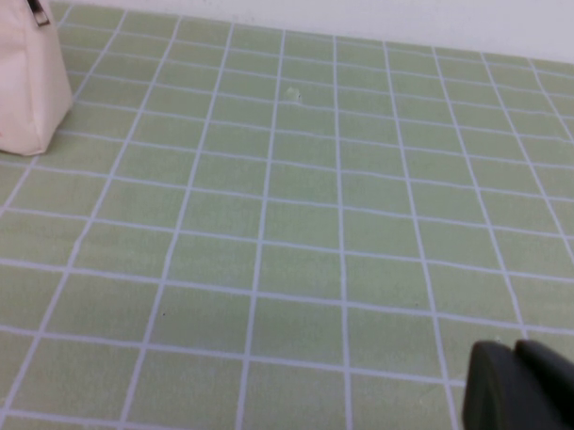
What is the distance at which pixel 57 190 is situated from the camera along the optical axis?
376 millimetres

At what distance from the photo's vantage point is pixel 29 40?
356 millimetres

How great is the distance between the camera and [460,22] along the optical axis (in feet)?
2.047

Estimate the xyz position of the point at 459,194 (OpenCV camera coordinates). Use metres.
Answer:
(0.134, -0.016, 0.449)

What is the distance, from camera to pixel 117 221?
1.197ft

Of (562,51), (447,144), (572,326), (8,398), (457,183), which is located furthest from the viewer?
(562,51)

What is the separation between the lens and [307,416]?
287mm

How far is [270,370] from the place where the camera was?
0.303 m

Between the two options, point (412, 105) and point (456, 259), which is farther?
point (412, 105)

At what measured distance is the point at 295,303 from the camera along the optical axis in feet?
1.114

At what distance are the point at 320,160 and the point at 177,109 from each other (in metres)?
0.126

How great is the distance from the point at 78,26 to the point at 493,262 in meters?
0.422

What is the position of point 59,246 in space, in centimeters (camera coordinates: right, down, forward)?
(-13.5, 1.9, 34.1)

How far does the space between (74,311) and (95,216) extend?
0.076 meters

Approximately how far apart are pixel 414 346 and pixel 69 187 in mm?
242

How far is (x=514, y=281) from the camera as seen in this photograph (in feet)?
1.264

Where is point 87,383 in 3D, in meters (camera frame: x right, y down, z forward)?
(-0.098, 0.083, 0.280)

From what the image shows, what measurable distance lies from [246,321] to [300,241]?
0.255 feet

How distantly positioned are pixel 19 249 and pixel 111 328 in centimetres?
8.0

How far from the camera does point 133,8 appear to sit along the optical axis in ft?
1.936

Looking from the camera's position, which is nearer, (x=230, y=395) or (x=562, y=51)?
(x=230, y=395)

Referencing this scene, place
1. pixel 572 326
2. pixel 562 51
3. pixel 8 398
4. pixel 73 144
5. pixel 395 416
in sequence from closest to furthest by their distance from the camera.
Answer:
pixel 8 398, pixel 395 416, pixel 572 326, pixel 73 144, pixel 562 51

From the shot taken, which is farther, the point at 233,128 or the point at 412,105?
the point at 412,105
